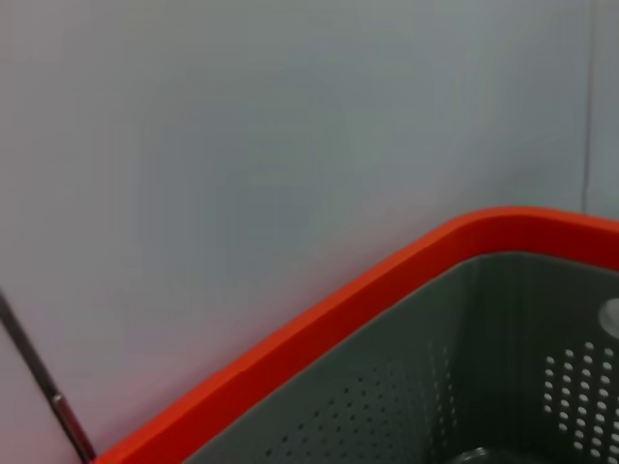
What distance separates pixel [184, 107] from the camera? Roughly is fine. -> Around 8 in.
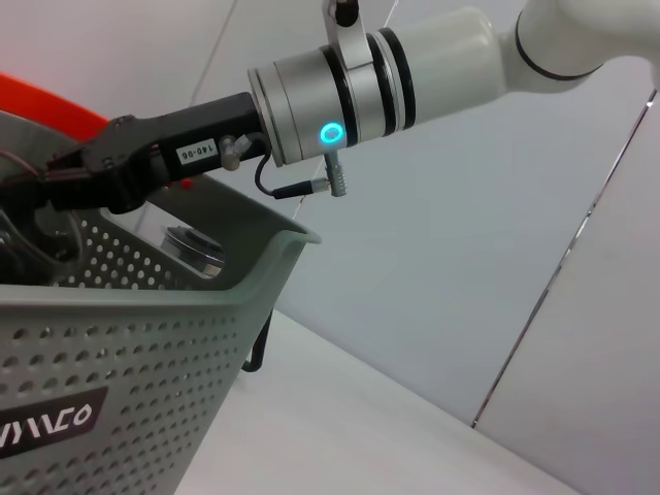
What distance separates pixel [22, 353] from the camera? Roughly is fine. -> Around 8 in.
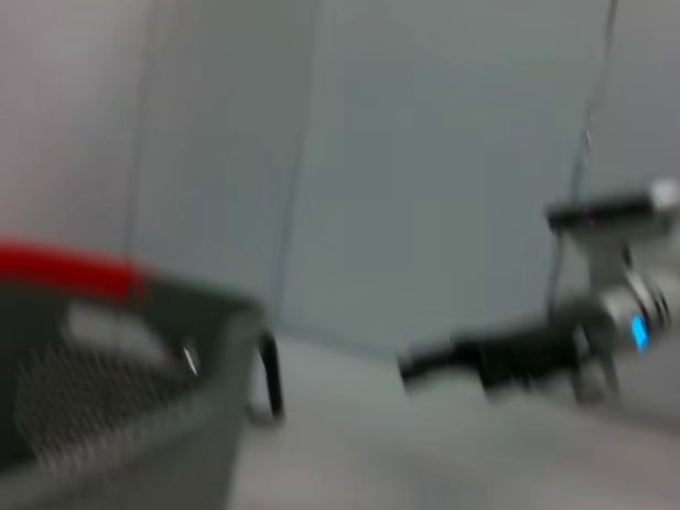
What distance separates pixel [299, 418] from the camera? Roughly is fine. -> Around 27 in.
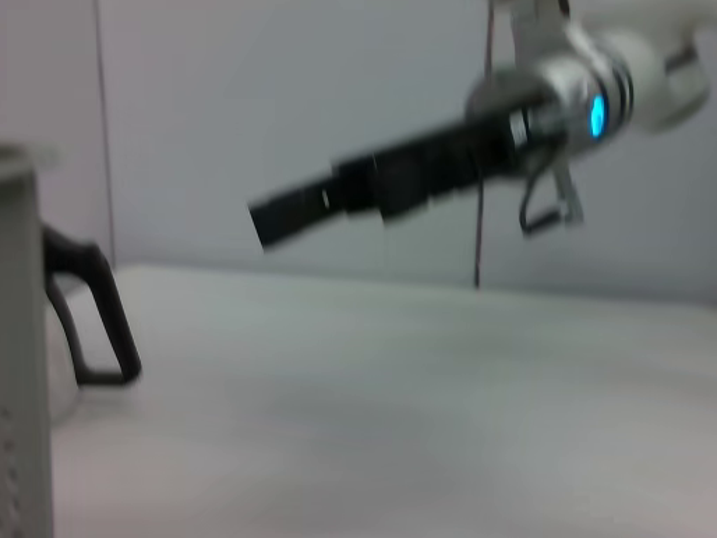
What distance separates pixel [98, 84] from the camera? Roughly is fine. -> Around 34 in.
